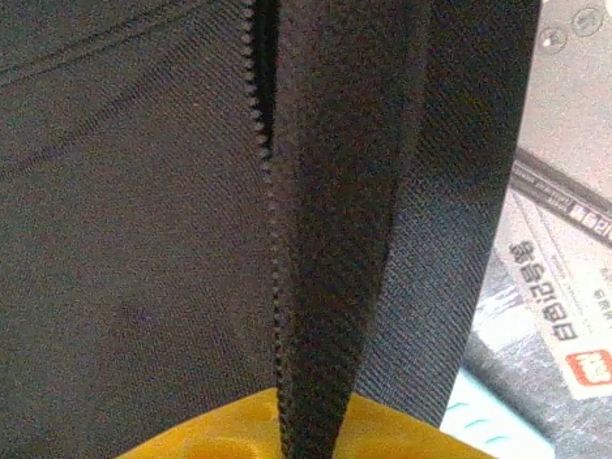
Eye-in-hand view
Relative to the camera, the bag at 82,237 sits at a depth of 8 inches.
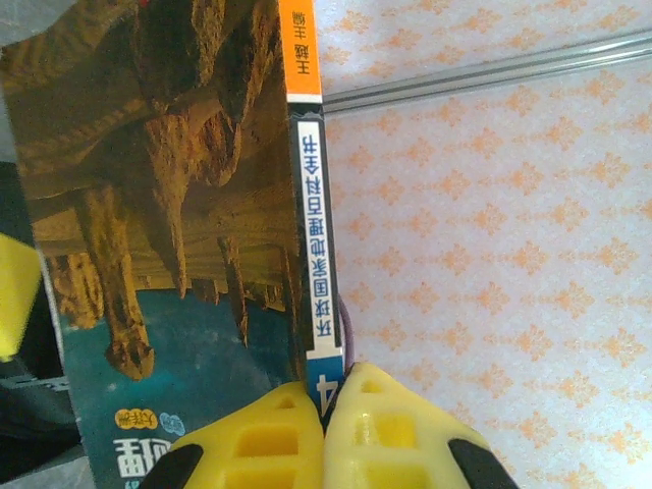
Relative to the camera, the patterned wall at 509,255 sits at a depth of 28 inches.
